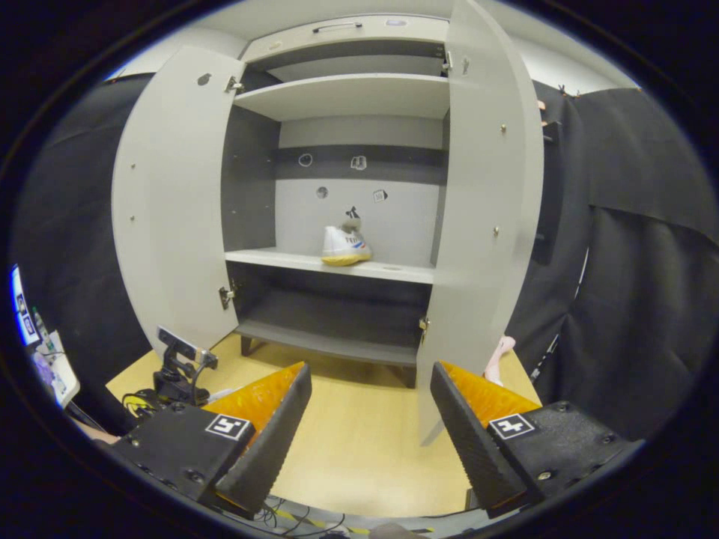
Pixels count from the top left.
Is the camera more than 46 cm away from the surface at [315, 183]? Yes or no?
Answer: yes
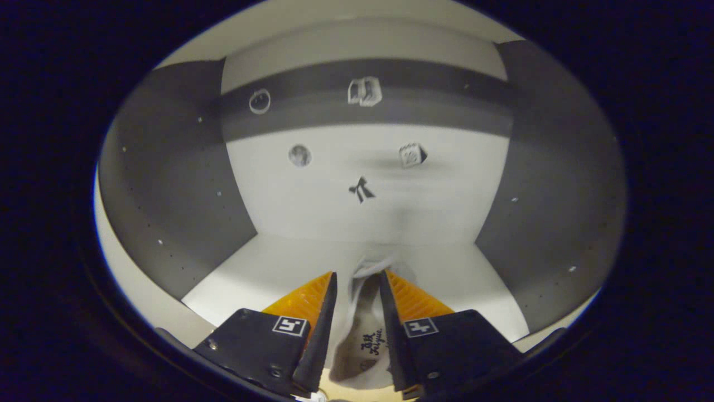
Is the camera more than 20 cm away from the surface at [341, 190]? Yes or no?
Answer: yes
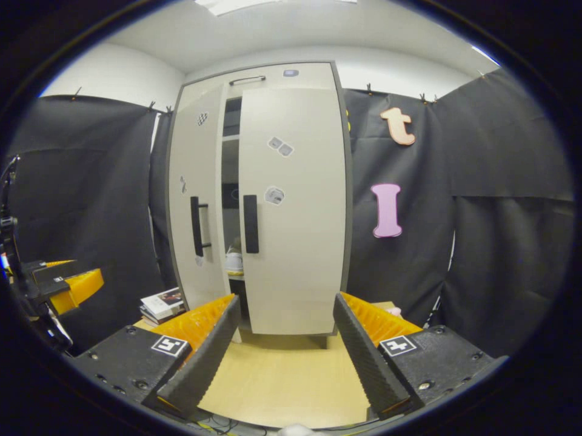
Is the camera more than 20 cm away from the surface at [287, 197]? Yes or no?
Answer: yes
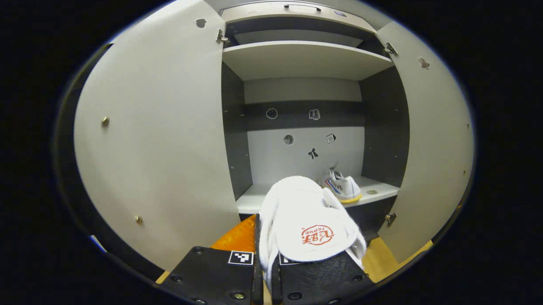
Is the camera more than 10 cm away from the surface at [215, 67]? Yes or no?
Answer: yes
